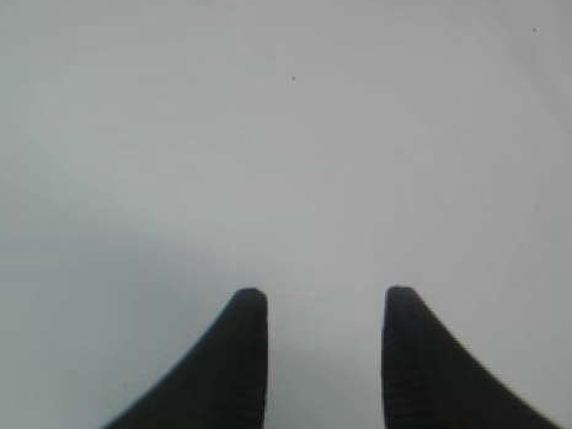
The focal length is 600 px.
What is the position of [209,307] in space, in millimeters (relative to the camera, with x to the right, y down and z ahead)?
(-40, 48, 322)

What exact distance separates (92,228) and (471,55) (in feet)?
0.77

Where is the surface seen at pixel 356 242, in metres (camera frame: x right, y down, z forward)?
(0.039, 0.016, 0.338)

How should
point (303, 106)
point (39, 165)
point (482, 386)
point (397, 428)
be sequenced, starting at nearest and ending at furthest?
point (482, 386)
point (397, 428)
point (39, 165)
point (303, 106)

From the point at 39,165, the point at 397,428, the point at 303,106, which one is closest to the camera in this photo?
the point at 397,428

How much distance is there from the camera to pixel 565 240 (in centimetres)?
36.1

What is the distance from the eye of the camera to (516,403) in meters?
0.08

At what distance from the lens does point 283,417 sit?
1.075 feet

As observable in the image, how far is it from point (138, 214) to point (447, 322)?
7.11 inches

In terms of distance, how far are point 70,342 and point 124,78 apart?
0.446 ft

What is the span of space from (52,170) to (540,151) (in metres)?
0.28

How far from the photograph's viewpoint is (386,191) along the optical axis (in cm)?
34.2

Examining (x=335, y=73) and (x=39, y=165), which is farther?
(x=335, y=73)

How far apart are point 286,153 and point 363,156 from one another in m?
0.04

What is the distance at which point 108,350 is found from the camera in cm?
31.3

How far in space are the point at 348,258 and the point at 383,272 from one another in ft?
0.07

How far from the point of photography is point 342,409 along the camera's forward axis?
333 mm

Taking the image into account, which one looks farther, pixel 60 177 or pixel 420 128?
pixel 420 128

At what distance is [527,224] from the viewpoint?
0.36 meters

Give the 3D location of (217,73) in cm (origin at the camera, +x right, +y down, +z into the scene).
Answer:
(-3.8, -7.7, 32.7)

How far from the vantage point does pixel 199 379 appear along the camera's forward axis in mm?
87

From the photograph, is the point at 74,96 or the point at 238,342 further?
the point at 74,96

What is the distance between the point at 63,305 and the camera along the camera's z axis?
310mm
